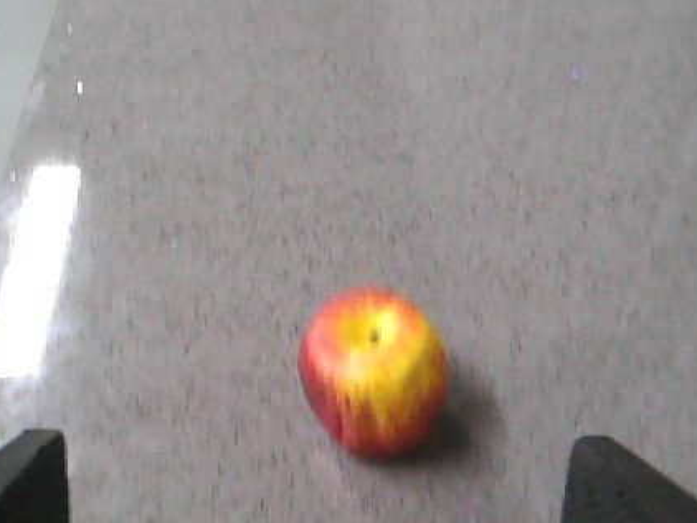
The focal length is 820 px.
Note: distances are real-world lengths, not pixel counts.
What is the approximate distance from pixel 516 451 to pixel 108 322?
0.801 feet

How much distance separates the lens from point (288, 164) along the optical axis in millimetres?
585

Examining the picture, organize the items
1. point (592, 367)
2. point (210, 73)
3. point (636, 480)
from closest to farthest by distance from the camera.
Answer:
point (636, 480), point (592, 367), point (210, 73)

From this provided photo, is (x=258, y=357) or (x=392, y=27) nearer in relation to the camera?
(x=258, y=357)

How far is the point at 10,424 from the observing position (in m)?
0.428

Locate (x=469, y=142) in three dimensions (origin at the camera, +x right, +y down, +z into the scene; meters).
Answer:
(0.088, -0.086, 0.599)

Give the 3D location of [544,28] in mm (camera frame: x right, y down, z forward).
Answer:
(165, -197, 706)

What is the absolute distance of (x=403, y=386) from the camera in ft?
1.215

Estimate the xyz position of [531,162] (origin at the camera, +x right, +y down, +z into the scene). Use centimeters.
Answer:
(12.8, -6.9, 58.1)

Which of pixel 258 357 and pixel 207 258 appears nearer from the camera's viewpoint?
pixel 258 357

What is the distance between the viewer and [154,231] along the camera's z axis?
53.7 centimetres

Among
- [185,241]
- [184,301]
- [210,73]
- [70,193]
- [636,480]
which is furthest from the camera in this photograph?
[210,73]

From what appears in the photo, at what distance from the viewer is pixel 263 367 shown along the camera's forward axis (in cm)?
45.3

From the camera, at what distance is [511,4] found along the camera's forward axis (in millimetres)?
739

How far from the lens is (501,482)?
400 mm

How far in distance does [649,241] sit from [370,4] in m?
0.358

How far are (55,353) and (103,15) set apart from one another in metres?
0.402

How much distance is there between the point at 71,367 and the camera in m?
0.455

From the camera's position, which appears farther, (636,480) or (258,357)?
(258,357)

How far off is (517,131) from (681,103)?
0.418 ft

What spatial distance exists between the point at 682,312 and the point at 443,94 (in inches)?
10.16

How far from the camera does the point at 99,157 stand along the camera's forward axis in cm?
59.6

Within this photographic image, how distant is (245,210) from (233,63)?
188 millimetres
